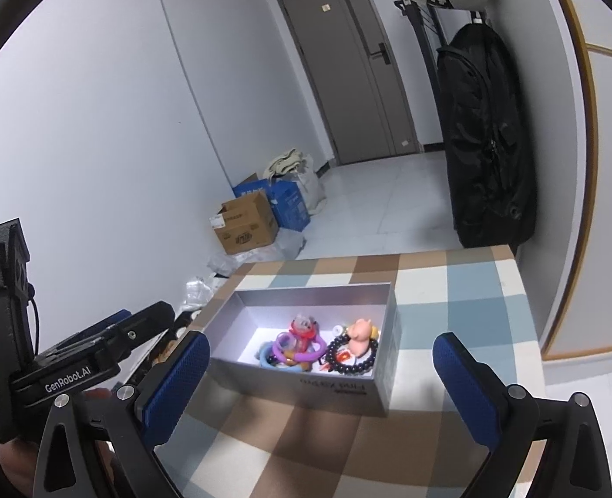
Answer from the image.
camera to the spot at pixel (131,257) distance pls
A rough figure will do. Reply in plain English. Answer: The depth at the spot at pixel (131,257) is 37 inches.
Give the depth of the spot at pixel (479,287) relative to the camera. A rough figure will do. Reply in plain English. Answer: The distance from the camera to the spot at pixel (479,287) is 10 inches.
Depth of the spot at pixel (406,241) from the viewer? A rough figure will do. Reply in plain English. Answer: The distance from the camera to the spot at pixel (406,241) comes out to 45 inches.
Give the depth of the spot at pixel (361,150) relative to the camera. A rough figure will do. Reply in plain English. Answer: From where the picture was taken, the spot at pixel (361,150) is about 97 inches away.
